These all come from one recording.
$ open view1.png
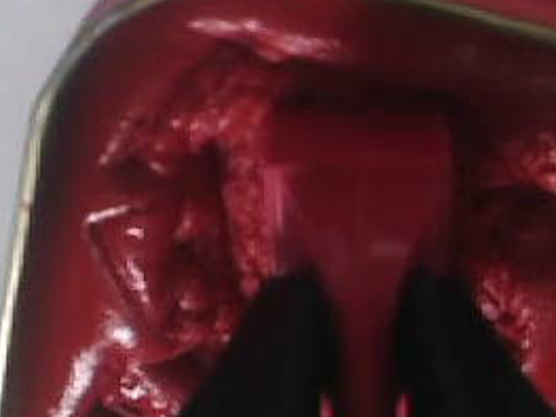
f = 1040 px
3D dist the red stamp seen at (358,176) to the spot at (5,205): 8.3 centimeters
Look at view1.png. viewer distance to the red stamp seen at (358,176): 11.0 centimeters
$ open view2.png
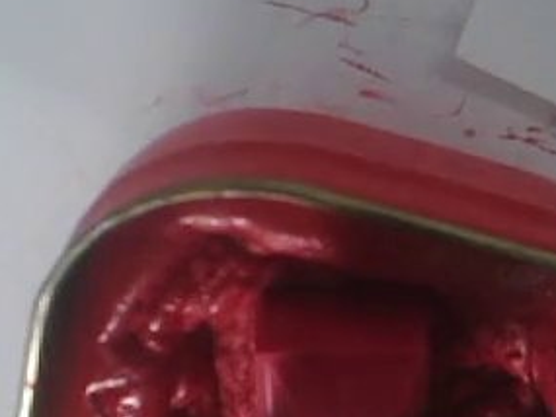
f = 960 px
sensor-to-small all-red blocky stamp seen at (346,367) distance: 10.9 centimeters
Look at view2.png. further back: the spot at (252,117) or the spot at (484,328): The spot at (252,117)
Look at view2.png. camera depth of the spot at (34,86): 15.8 centimeters
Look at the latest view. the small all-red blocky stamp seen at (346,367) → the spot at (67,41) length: 7.7 centimeters
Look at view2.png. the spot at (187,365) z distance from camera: 13.1 centimeters
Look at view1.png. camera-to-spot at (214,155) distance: 13.1 centimeters
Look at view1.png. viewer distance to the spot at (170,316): 13.8 centimeters
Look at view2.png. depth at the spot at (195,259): 12.8 centimeters
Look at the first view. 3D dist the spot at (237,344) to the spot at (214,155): 3.7 centimeters
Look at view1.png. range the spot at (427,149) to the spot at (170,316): 4.4 centimeters
